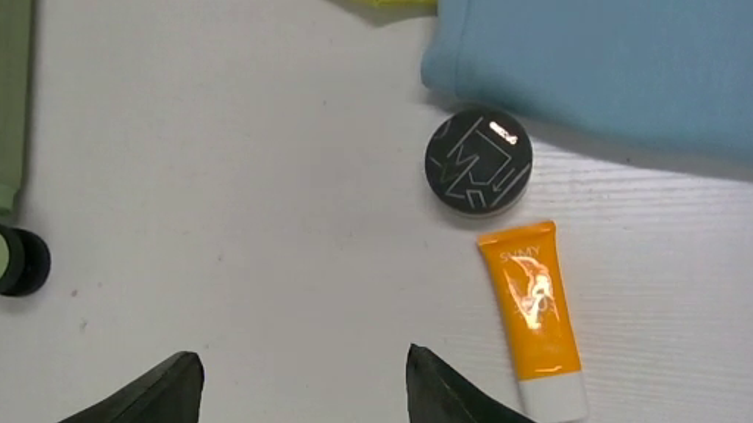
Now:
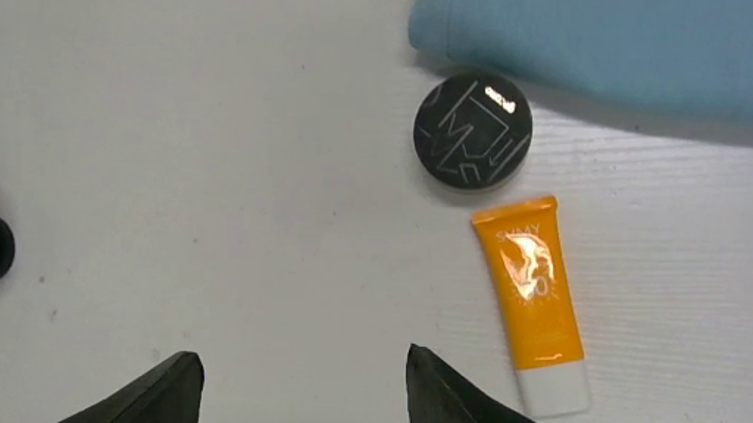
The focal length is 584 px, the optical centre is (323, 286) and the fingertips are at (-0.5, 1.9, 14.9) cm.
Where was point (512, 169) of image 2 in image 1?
[514, 196]
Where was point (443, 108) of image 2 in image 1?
[452, 140]
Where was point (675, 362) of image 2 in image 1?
[668, 375]
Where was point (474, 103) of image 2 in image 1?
[480, 136]
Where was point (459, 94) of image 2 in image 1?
[466, 128]
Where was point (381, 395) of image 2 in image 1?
[389, 405]
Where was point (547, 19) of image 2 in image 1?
[545, 63]
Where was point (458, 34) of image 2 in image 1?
[465, 75]
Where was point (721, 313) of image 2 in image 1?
[709, 331]
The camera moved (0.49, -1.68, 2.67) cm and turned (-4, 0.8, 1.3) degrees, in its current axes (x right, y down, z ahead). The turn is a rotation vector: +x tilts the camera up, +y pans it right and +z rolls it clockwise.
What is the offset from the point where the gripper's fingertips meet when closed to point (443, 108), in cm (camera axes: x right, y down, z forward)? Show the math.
Same point in image 1: (452, 140)
Lens distortion: small
Corrected for the turn = (452, 140) rotated by (4, -0.8, -1.3) degrees = (442, 93)
Parallax in y = 93 - 108 = -15 px
Pixels from centre = 93 - 286 = -193 px
Depth = (focal length × move down - pixels from centre × move ahead) / parallax = (584 × (-1.68) - (-193) × 2.67) / (-15) = (-981.12 - (-515.31)) / (-15) = -465.81 / (-15) = 31.1 cm
Right of the camera = (x - centre x) × depth / focal length = (443 - 323) × 31.1 / 584 = 6.4 cm
Down from the camera = (y - centre y) × depth / focal length = (108 - 286) × 31.1 / 584 = -9.5 cm
Offset = (right, down, depth) - fingertips = (6.4, -9.5, 31.1) - (-0.5, 1.9, 14.9) = (6.9, -11.4, 16.2) cm
Would closing now pinch that exact spot? no
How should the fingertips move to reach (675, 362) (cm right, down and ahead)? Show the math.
Same point in image 1: (668, 375)
Lens distortion: small
Corrected for the turn = (668, 375) rotated by (4, -0.8, -1.3) degrees = (656, 326)
Parallax in y = 326 - 362 = -36 px
Pixels from centre = 326 - 286 = 40 px
Depth = (focal length × move down - pixels from centre × move ahead) / parallax = (584 × (-1.68) - 40 × 2.67) / (-36) = (-981.12 - 106.8) / (-36) = -1087.92 / (-36) = 30.2 cm
Right of the camera ≈ 18.4 cm
Down from the camera ≈ 4.0 cm
Offset = (right, down, depth) - fingertips = (18.4, 4.0, 30.2) - (-0.5, 1.9, 14.9) = (18.9, 2.1, 15.3) cm
Would closing now pinch that exact spot? no
